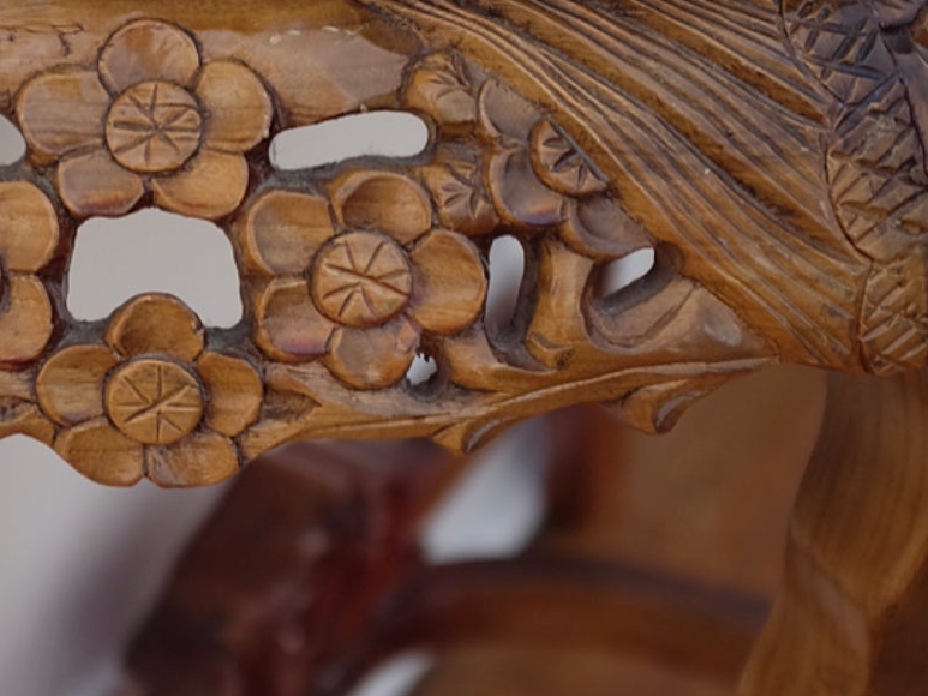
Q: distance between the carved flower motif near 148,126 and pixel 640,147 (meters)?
0.110 metres

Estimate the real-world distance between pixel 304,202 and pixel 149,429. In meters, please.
0.061 metres

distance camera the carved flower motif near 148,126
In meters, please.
0.610 metres

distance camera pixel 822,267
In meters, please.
0.624 metres

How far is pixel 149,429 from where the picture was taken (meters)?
0.616 metres

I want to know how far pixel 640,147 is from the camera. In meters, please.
0.619 metres

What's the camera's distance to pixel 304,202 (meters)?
0.612 metres

